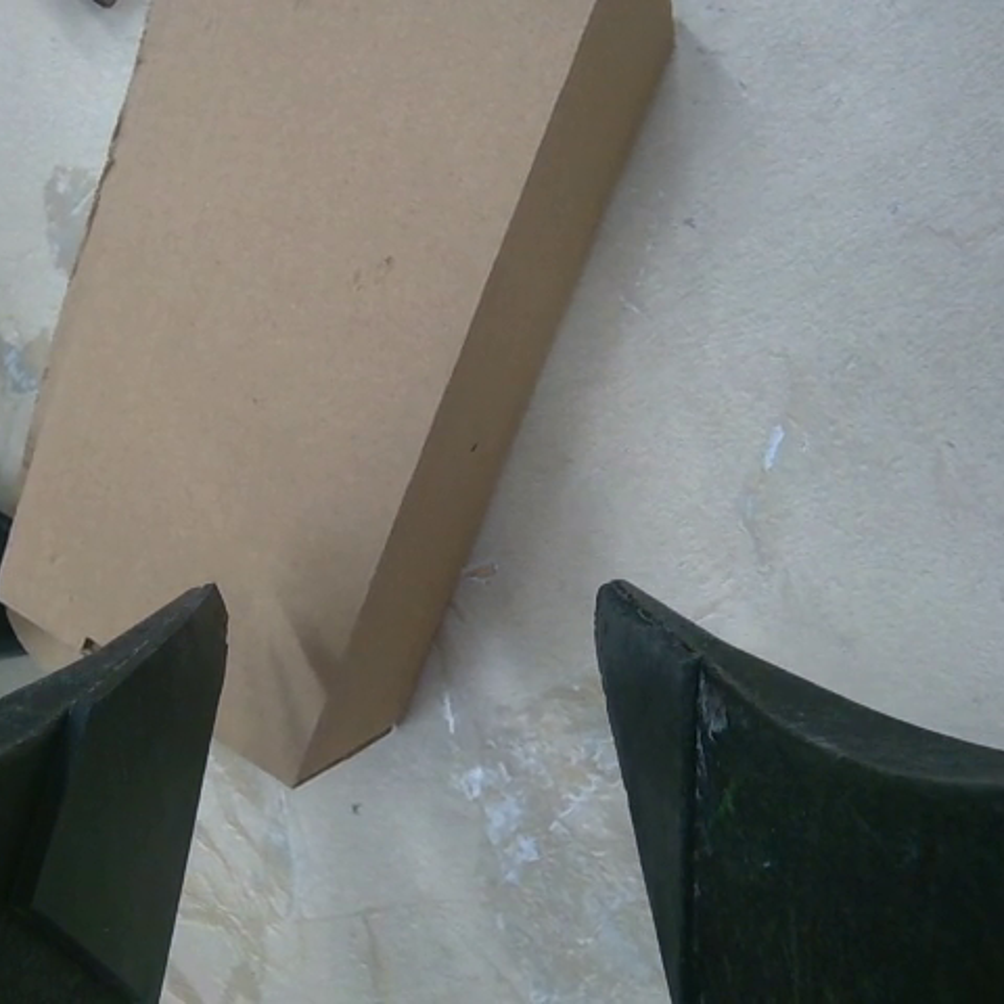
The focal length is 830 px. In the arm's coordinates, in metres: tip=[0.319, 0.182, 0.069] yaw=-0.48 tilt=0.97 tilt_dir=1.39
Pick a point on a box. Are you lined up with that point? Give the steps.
Box: at (352, 193)
Spot straight below the gripper: (503, 580)
Error right in the image ≈ -0.012 m
Error up in the image ≈ 0.077 m
Image right, in the arm's axes = (cos(yaw), sin(yaw)) = (cos(-0.48), sin(-0.48)) = (0.887, -0.462)
Image up, in the arm's axes = (-sin(yaw), cos(yaw)) = (0.462, 0.887)
Move = error right × image right + error up × image up = -0.012 × (0.887, -0.462) + 0.077 × (0.462, 0.887) = (0.025, 0.074) m
Goal = tip + move = (0.319, 0.182) + (0.025, 0.074) = (0.344, 0.256) m
Length of the move = √(0.025² + 0.074²) = 0.078 m
Lined up (within 0.02 m)? 0.078 ≥ 0.02, so no
